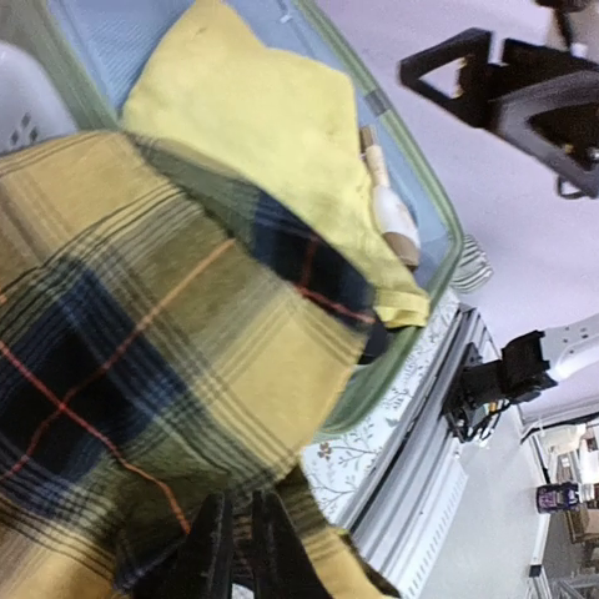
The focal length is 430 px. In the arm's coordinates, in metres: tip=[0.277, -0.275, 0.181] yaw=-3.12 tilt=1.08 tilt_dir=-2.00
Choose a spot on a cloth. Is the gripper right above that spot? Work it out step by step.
Cloth: pixel (91, 346)
Where the gripper would land: (143, 501)
Error right in the picture: about -0.030 m
Error up in the picture: about 0.045 m
Picture right, in the arm's axes = (cos(yaw), sin(yaw)) = (cos(-3.12), sin(-3.12)) = (-1.000, -0.022)
Picture up, in the arm's axes = (-sin(yaw), cos(yaw)) = (0.022, -1.000)
Move = error right * picture right + error up * picture up = -0.030 * (-1.000, -0.022) + 0.045 * (0.022, -1.000) = (0.031, -0.044) m
Goal = tip + move = (0.277, -0.275) + (0.031, -0.044) = (0.308, -0.319) m
Length of the move = sqrt(0.031^2 + (-0.044)^2) = 0.054 m
Lined up (within 0.02 m)? 0.054 >= 0.02, so no
